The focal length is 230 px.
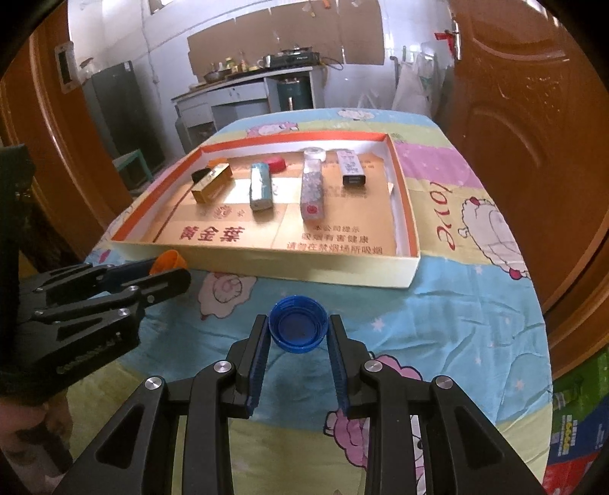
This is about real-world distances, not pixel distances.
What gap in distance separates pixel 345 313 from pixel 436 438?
104 mm

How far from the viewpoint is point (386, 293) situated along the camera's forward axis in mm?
154

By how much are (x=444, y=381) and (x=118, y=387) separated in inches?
8.51

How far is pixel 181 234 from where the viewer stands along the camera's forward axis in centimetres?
23.2

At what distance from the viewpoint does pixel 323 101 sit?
62.75 inches

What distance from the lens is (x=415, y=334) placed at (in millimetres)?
132

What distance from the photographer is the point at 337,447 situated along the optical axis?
3.77 inches

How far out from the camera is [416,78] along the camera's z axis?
0.884 meters

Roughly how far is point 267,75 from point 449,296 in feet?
5.577

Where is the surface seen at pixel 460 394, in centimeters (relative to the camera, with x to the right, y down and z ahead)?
(5.5, 4.6, 5.7)

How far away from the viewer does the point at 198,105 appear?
1472mm

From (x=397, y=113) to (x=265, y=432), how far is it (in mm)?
637

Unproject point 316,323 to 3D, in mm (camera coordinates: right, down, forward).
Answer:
(8, 33, 120)

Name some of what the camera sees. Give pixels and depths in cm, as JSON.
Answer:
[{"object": "blue bottle cap", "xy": [297, 330], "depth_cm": 11.9}, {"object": "tray", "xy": [266, 260], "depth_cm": 16.1}]

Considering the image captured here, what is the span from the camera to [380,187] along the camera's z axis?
9.21 inches

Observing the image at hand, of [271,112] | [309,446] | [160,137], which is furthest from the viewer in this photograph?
[160,137]

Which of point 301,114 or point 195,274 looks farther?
point 301,114

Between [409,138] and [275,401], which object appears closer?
[275,401]
